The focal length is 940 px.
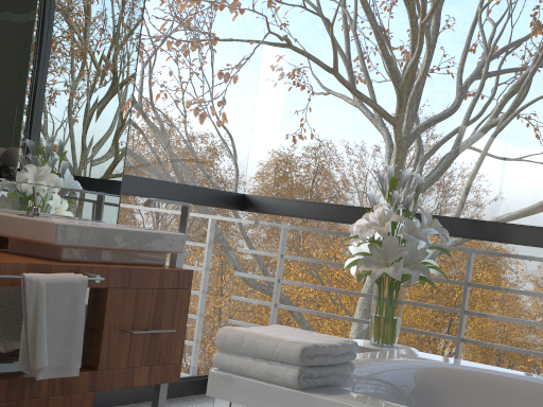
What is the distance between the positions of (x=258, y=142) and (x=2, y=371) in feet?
15.7

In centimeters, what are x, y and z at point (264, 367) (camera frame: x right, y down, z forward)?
(-2, 46, 261)

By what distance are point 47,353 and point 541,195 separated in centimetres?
383

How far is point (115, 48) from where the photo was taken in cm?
414

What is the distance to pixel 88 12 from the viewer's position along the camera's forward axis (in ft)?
13.0

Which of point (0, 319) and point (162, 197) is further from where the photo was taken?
point (162, 197)

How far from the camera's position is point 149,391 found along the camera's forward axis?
457 cm

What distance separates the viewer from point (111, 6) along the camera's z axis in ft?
13.5

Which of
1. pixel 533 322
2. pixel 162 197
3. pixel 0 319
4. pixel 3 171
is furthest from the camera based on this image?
pixel 533 322

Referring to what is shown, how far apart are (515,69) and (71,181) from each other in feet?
50.0

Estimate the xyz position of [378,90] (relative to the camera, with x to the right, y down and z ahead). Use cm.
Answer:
(81, -85, 715)

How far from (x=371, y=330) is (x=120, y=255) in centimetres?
112

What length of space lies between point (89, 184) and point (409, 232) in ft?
4.57

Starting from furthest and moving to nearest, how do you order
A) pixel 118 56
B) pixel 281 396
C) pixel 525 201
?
pixel 525 201
pixel 118 56
pixel 281 396

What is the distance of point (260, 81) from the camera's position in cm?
788

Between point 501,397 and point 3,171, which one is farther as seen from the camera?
point 3,171

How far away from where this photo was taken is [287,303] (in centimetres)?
1804

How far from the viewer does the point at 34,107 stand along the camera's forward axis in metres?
3.77

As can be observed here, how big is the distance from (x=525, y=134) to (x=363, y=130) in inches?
51.8

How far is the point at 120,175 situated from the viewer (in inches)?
167

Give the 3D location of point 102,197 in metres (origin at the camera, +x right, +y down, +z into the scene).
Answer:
(-0.74, -0.02, 4.16)

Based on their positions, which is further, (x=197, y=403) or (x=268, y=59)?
(x=268, y=59)

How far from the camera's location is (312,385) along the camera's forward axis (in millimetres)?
2601
